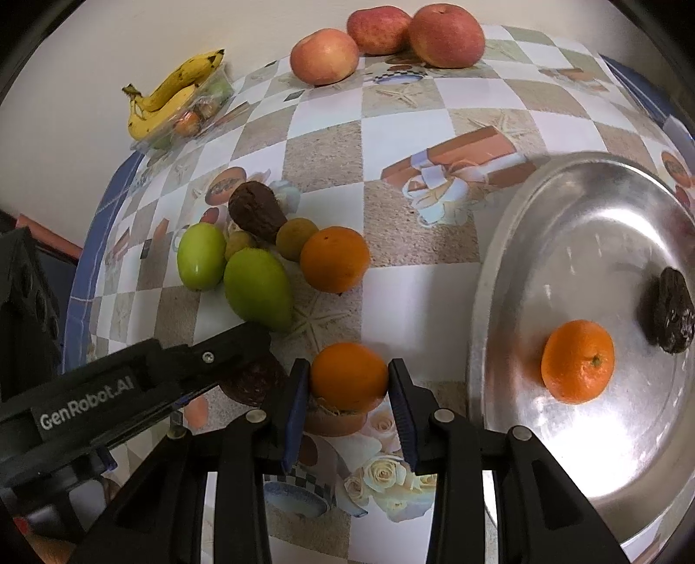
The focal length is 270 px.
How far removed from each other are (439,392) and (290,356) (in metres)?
0.09

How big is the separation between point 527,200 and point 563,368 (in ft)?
0.25

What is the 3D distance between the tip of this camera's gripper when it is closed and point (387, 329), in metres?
0.03

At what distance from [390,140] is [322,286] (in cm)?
11.6

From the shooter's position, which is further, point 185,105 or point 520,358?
point 185,105

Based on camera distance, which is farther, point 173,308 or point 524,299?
point 173,308

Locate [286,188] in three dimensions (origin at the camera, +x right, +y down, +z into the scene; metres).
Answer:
(-0.044, -0.082, 0.184)

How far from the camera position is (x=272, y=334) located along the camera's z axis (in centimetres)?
15.9

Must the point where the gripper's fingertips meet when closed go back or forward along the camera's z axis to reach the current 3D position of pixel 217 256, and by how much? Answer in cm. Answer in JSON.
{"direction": "forward", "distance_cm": 3.7}

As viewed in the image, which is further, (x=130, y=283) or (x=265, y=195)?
(x=130, y=283)

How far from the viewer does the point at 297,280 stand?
0.16 m

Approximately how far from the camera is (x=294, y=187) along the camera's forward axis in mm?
182

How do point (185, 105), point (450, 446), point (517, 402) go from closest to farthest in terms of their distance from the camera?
point (450, 446) < point (517, 402) < point (185, 105)

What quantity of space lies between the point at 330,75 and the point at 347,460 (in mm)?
316

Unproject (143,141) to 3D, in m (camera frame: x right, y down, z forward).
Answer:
(-0.316, -0.245, 0.269)

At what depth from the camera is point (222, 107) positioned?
289 millimetres

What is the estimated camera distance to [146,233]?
0.831ft

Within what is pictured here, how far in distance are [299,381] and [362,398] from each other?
0.03m

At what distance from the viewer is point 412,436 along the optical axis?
0.238ft

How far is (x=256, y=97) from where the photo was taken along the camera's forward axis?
0.845ft

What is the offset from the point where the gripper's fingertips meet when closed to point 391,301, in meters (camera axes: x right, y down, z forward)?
(0.023, -0.035, 0.011)

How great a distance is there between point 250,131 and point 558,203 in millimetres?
273

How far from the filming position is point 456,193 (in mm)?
140

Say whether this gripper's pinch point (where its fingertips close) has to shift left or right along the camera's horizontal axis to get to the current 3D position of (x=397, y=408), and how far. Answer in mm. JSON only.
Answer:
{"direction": "right", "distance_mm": 19}

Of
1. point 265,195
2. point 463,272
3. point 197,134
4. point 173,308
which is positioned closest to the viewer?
point 463,272

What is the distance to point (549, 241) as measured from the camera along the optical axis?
4.34 inches

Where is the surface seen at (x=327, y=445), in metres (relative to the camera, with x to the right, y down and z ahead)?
(-0.010, 0.080, 0.130)
